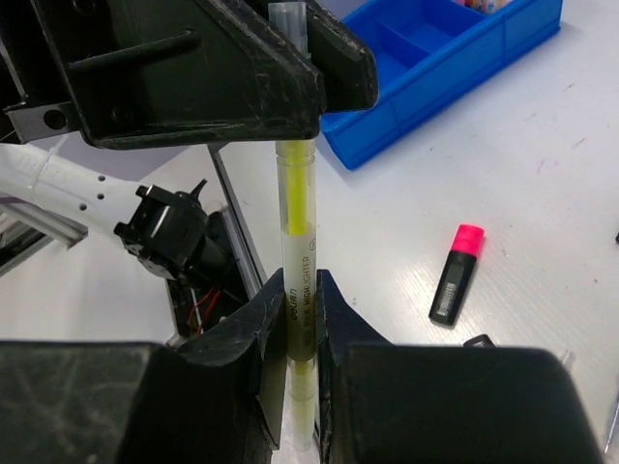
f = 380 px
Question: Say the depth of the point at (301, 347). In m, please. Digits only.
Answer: 0.121

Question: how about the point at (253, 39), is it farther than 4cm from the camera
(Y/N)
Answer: Y

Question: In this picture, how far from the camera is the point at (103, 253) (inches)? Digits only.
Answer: 25.1

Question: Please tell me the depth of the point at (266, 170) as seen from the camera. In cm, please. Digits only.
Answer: 58.5

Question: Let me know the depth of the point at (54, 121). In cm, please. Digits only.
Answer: 11.8

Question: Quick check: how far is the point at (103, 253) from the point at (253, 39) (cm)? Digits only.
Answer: 66.6

